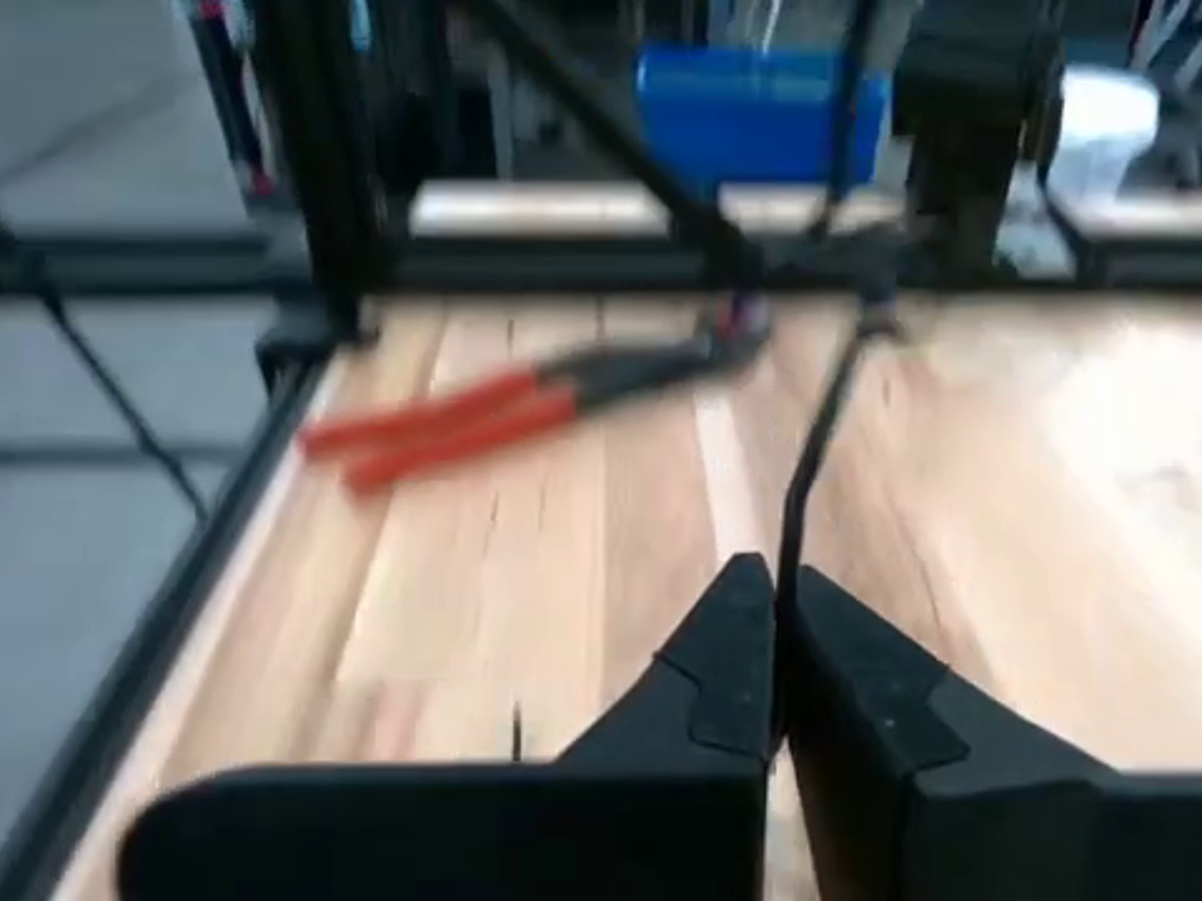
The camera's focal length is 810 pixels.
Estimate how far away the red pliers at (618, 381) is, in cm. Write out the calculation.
Actual size: about 21.2 cm
Endpoints: (357, 453), (765, 341)
Size in the image = sqrt((765 - 357)^2 + (453 - 341)^2) = 423 px
Distance = focal length * actual size / size in the image = 810 * 21.2 / 423 = 40.6 cm
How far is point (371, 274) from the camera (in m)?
0.458
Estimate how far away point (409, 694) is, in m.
0.257
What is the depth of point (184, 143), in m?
2.905
